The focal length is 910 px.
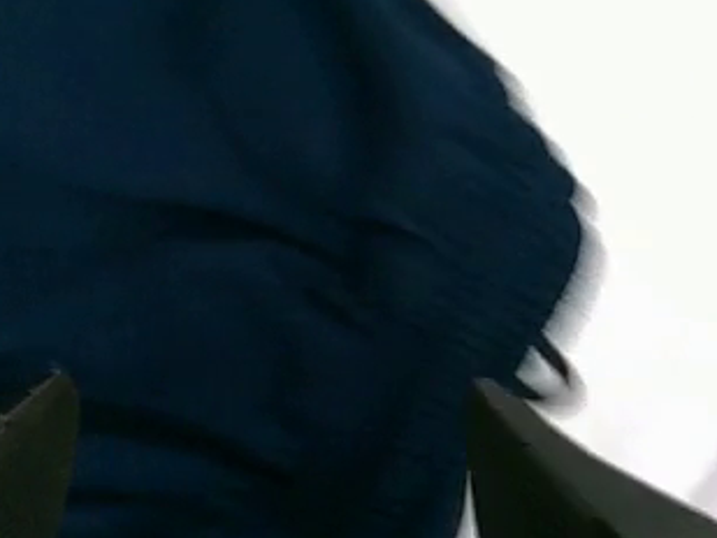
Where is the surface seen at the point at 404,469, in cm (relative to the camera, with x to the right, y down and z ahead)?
(1.3, 5.6, 25.4)

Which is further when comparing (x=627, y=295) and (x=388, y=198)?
(x=627, y=295)

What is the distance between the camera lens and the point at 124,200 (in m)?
0.243

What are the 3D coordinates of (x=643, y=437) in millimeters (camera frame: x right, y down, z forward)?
(109, 65, 355)

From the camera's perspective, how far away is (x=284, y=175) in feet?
0.846

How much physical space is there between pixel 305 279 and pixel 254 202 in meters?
0.027

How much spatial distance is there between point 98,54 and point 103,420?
0.326 ft

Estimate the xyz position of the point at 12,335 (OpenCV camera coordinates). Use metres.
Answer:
(-0.091, 0.017, 0.233)

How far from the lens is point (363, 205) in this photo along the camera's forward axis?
0.846 ft

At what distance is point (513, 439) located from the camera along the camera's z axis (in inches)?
4.46

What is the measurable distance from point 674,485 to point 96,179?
0.256 m

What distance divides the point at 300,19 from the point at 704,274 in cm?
19.5

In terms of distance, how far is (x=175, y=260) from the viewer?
252 millimetres

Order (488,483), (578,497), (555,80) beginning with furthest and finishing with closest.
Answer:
(555,80), (488,483), (578,497)

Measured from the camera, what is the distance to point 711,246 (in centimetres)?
35.7

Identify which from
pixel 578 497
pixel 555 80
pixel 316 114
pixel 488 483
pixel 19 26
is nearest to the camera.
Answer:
pixel 578 497

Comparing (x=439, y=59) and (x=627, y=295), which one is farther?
(x=627, y=295)

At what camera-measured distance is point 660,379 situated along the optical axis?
0.355m

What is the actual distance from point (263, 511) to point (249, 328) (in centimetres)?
5.3

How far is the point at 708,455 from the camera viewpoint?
37.1 centimetres

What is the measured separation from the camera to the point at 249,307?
0.262m

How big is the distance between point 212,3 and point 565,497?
7.40 inches

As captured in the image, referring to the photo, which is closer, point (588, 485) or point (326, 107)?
point (588, 485)
